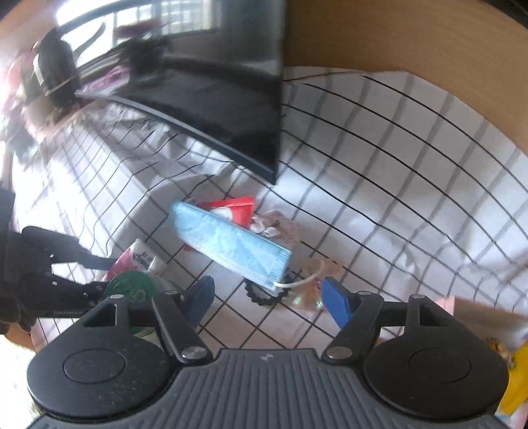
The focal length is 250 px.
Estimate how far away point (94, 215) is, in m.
0.306
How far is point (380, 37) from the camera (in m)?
0.179
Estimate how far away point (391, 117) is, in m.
0.237
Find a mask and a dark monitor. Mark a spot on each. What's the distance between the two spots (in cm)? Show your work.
Mask: at (231, 244), depth ~ 26.8 cm
Dark monitor: at (205, 105), depth ~ 23.3 cm
Gap in the image plane ~ 15.1 cm
Depth gap = 26.8 - 23.3 = 3.5 cm
Total distance = sqrt(gap in the image plane**2 + depth gap**2) = sqrt(15.1**2 + 3.5**2) = 15.5 cm
